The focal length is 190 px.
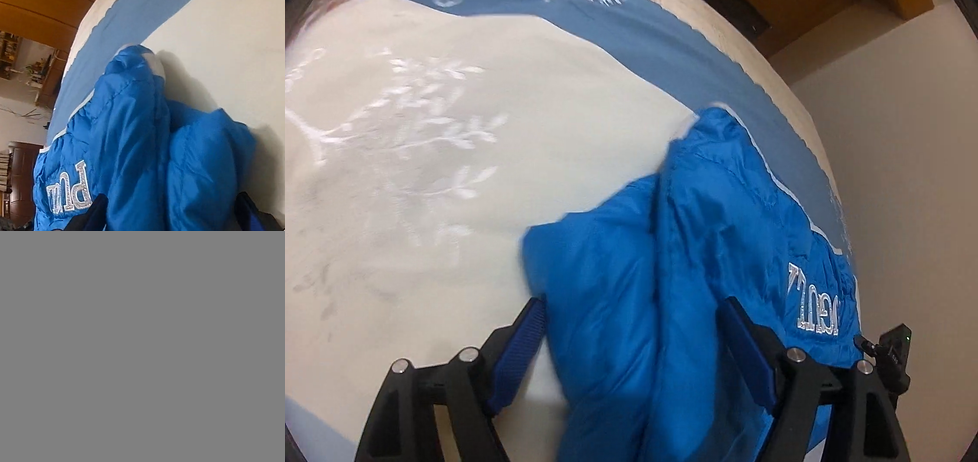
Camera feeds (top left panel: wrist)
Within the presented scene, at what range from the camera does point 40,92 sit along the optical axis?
2.517 m

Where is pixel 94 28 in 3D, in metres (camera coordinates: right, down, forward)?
(-0.155, -0.268, 0.533)

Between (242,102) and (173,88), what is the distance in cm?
7.0

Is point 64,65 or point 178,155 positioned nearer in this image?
point 178,155

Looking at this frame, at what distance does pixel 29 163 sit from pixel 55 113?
2.045 metres

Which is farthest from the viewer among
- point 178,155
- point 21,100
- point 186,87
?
point 21,100

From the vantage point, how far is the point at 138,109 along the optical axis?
0.111 metres

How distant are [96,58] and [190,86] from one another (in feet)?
0.939

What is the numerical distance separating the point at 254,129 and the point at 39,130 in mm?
2927

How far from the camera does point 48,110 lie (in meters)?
2.751

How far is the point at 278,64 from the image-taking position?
0.097 m

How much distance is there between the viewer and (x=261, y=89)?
0.103 metres

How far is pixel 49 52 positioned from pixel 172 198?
3064 mm

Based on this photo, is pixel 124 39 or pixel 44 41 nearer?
pixel 124 39

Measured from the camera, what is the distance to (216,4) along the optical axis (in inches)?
6.22

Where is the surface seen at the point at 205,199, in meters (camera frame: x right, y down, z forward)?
(0.028, 0.038, 0.077)

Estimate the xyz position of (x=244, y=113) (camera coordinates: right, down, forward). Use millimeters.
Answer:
(64, -3, 110)

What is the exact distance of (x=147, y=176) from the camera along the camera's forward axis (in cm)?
9.5

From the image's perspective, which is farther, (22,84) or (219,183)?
(22,84)

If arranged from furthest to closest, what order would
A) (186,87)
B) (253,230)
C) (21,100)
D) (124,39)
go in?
(21,100), (124,39), (186,87), (253,230)

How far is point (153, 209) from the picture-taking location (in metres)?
0.086

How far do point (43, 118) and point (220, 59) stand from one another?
2973 mm

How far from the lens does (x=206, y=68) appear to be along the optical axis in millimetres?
146
